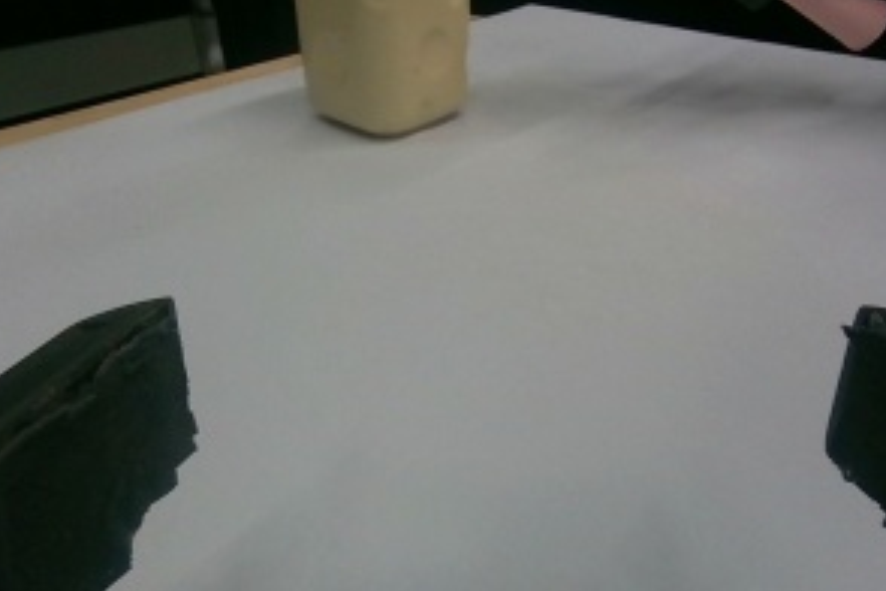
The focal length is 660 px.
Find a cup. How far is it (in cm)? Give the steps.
Pixel: (381, 31)
Edges: (299, 39), (468, 39)
Size in pixels = 468 - 299 = 169 px
Real size ~ 10.0 cm
Distance = focal length * real size / size in pixels = 660 * 10.0 / 169 = 39.1 cm
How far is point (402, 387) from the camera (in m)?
0.217
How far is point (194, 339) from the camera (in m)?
0.239
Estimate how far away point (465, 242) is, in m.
0.294
